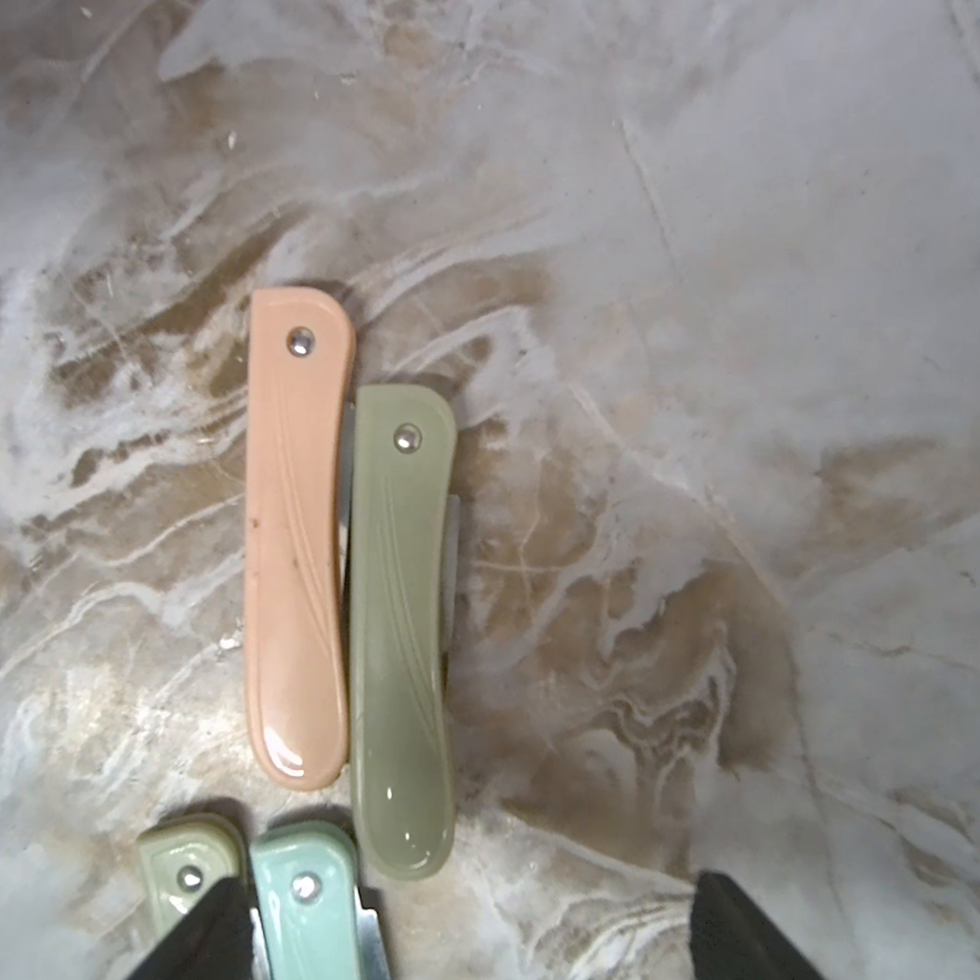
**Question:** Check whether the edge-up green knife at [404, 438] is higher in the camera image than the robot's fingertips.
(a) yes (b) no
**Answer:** (a) yes

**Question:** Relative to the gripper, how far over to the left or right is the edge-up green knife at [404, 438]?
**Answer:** 1.6 cm to the left

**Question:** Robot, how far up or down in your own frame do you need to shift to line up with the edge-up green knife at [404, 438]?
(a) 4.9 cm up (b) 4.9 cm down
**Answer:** (a) 4.9 cm up

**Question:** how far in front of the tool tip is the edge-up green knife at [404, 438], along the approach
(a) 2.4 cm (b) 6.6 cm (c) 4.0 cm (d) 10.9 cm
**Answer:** (b) 6.6 cm

